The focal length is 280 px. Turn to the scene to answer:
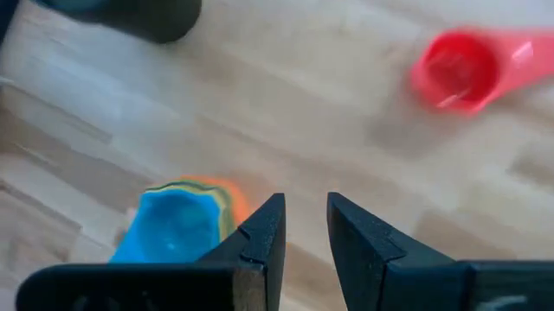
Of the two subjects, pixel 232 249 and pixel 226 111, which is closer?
pixel 232 249

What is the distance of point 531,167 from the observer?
0.730 ft

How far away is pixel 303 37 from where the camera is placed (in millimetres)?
255

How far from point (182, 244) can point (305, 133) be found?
137 mm

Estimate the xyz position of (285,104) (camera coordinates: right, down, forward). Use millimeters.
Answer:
(2, -48, 256)

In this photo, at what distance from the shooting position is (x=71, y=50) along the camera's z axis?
29.6 cm

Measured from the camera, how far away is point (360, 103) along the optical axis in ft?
0.81

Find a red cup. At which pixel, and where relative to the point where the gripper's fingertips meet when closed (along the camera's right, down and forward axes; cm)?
(454,73), offset (12.8, -8.5, 11.5)

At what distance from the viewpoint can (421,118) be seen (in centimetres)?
23.7

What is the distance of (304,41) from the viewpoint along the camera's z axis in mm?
255

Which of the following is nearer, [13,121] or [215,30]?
[215,30]

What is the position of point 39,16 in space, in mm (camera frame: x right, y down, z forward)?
(-265, -152, 303)

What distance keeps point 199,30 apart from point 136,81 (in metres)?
0.08

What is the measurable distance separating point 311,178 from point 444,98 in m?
0.12

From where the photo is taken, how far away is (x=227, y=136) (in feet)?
0.87

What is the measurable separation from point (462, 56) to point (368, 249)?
8.56 inches

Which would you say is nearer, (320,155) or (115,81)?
(320,155)

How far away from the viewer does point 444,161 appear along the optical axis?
233mm
